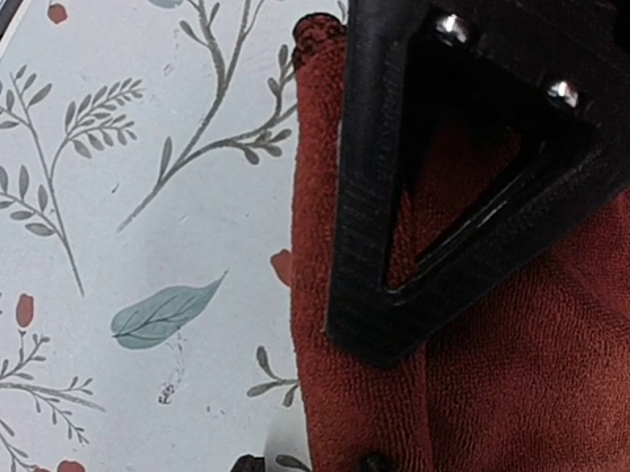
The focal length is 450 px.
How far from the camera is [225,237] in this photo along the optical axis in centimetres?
11.0

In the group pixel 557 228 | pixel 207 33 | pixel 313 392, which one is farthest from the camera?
pixel 207 33

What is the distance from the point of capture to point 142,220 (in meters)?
0.107

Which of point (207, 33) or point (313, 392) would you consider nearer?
point (313, 392)

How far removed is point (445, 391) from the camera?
0.107 m

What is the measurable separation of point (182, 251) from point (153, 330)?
21 millimetres

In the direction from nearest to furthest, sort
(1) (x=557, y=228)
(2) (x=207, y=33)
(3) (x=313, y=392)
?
(1) (x=557, y=228) < (3) (x=313, y=392) < (2) (x=207, y=33)

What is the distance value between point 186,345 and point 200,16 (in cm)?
9.1

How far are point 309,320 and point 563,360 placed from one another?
2.90 inches

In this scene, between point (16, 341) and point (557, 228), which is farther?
point (16, 341)

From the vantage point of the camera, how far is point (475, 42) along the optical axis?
62mm

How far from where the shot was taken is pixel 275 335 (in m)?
0.109

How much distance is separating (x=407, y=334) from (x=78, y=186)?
0.088 m

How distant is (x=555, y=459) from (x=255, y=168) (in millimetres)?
116

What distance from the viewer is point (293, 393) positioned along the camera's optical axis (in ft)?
0.352

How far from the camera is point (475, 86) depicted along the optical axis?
0.271 ft

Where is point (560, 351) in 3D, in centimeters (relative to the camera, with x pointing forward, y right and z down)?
(10.9, 6.8, 3.2)

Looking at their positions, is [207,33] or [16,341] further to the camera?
[207,33]

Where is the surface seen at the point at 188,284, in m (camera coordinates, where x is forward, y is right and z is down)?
(0.107, -0.031, 0.012)

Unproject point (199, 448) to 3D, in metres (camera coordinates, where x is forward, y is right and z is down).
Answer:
(0.101, -0.029, 0.053)

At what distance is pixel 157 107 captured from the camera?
111 millimetres

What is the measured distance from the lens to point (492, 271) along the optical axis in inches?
3.05

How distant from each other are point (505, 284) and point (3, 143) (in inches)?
5.58
